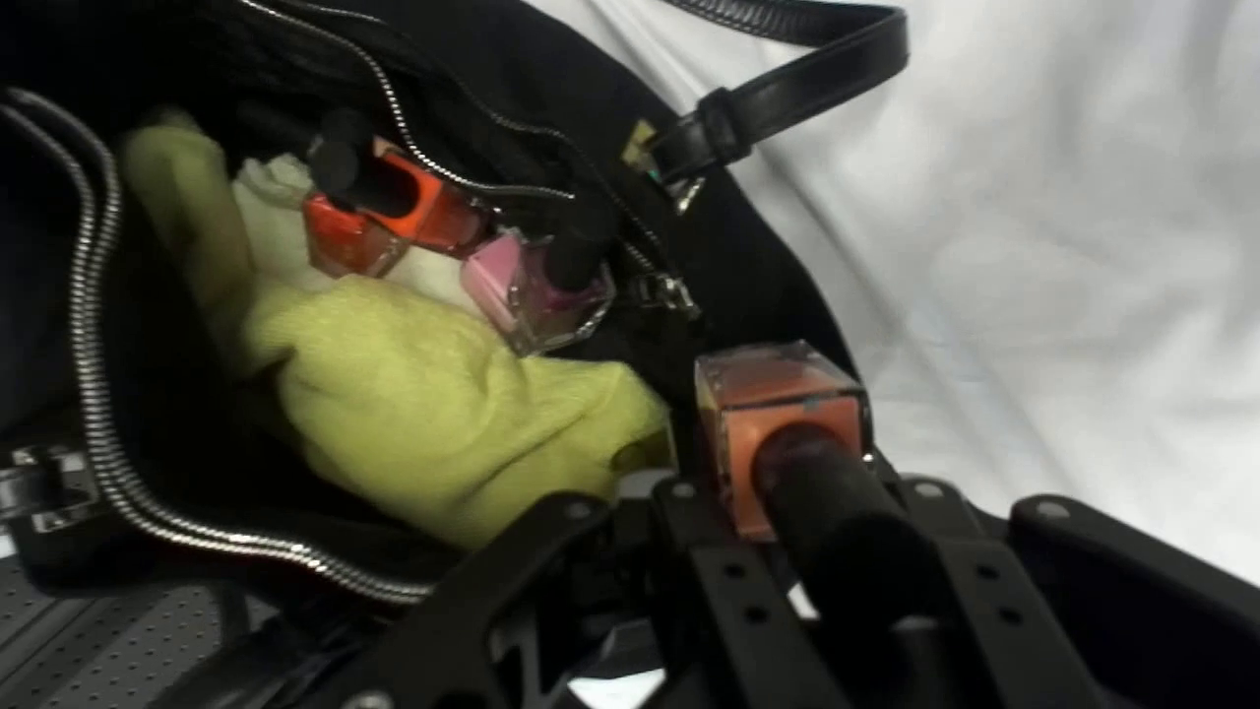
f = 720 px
Am I right that the black cap at (584,239) is wider than 4 cm?
A: Yes B: No
=> B
how far between the yellow cloth at (448,426) and the white cloth at (1012,205)
A: 22.5 cm B: 40.8 cm
=> A
In this picture, how far from the camera is the black cap at (584,239)?
A: 23.6 cm B: 14.0 cm
=> A
